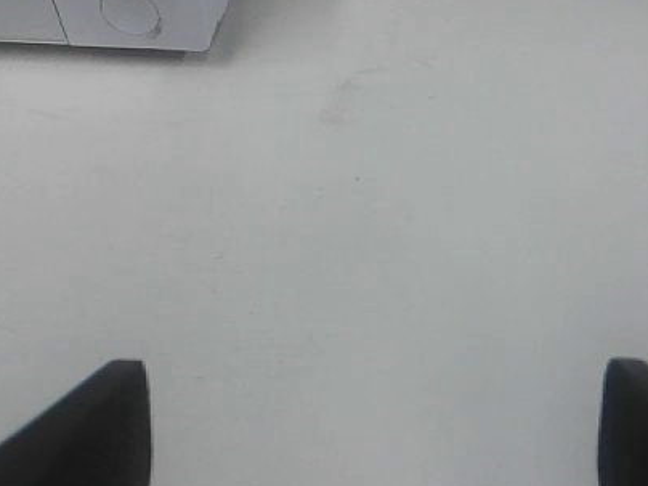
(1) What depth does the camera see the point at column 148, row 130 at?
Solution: Around 0.502 m.
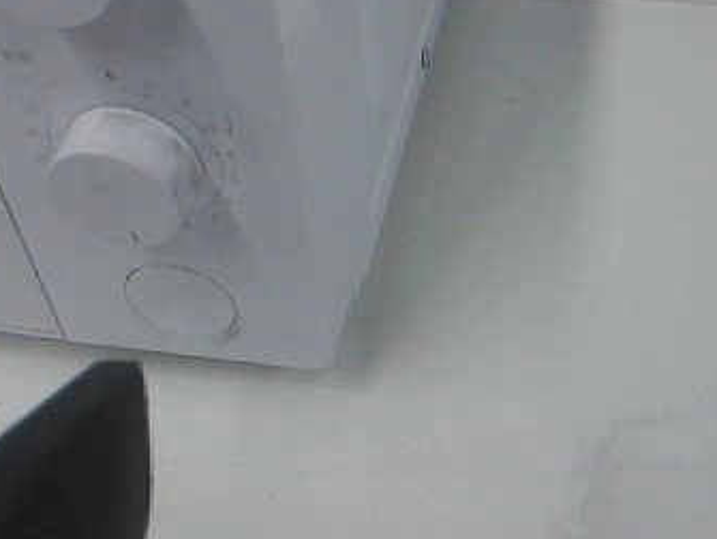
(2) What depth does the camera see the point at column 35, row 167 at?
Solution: Around 0.310 m.
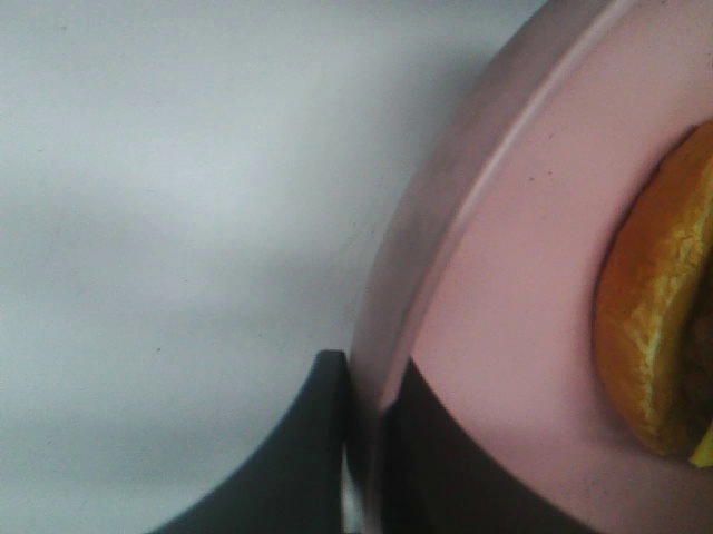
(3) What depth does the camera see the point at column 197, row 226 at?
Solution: Around 0.190 m.
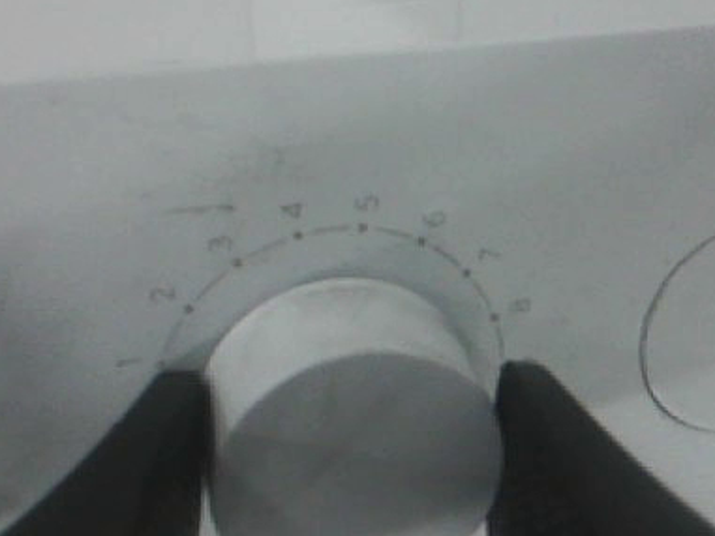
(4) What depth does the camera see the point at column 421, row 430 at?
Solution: Around 0.111 m.
